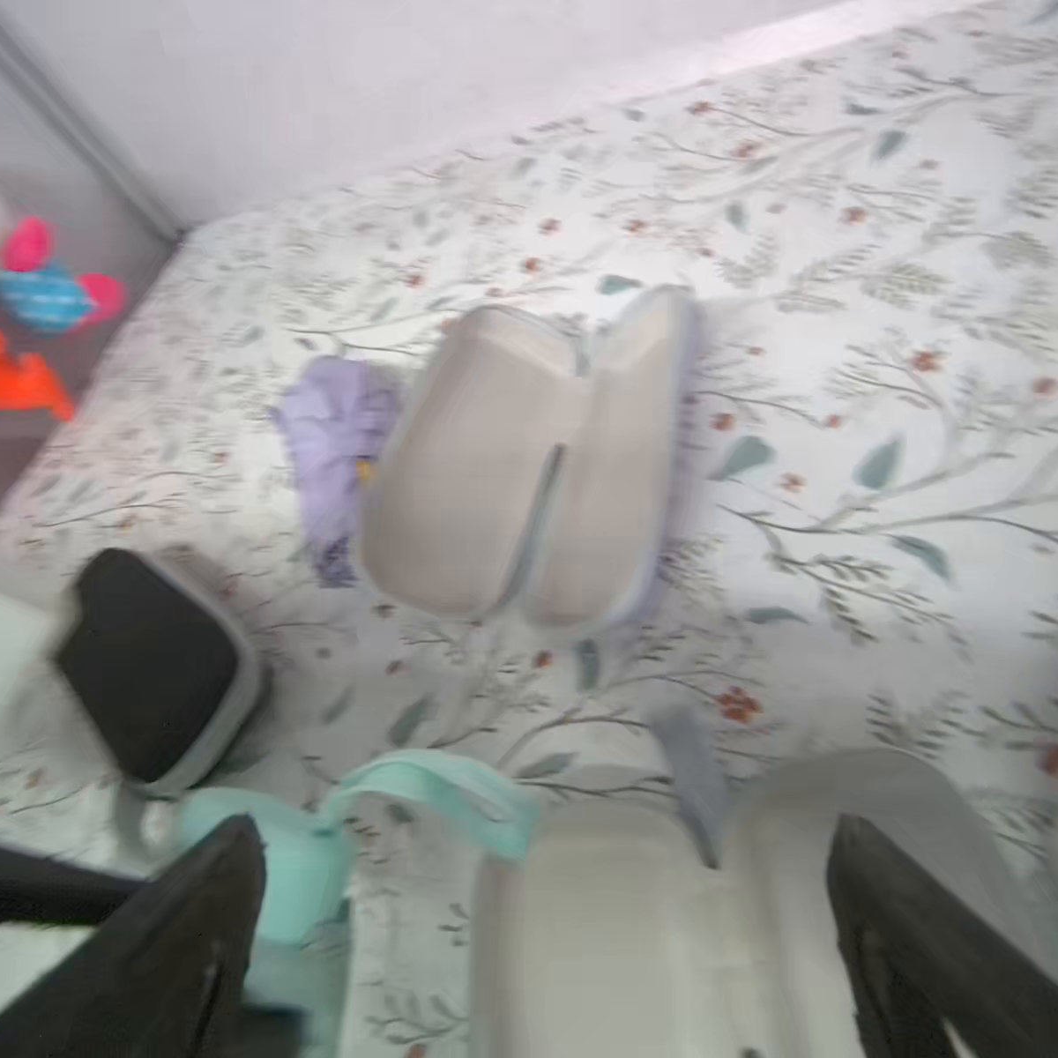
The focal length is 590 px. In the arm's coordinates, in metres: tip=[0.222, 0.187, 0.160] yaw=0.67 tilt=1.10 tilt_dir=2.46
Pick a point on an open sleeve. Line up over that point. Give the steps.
Open sleeve: pixel (651, 915)
Where the gripper would land: (712, 908)
Gap right in the picture ≈ -0.022 m
Gap up in the picture ≈ -0.003 m
Picture right, in the arm's axes = (cos(yaw), sin(yaw)) = (cos(0.67), sin(0.67)) = (0.784, 0.621)
Picture up, in the arm's axes = (-sin(yaw), cos(yaw)) = (-0.621, 0.784)
Move = gap right * picture right + gap up * picture up = -0.022 * (0.784, 0.621) + (-0.003) * (-0.621, 0.784) = (-0.015, -0.016) m
Target = tip + move = (0.222, 0.187) + (-0.015, -0.016) = (0.207, 0.171) m
Distance to move = sqrt((-0.015)^2 + (-0.016)^2) = 0.022 m
Lined up to begin with (within 0.02 m)? 0.022 >= 0.02, so no
